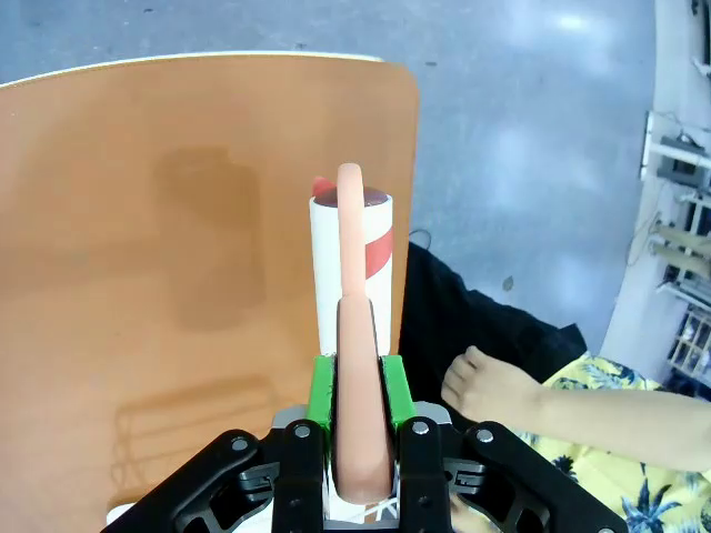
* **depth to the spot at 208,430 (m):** 0.34
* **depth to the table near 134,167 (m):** 0.23
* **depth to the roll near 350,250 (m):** 0.16
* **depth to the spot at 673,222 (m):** 3.01
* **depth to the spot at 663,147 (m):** 2.34
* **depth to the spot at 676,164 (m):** 2.48
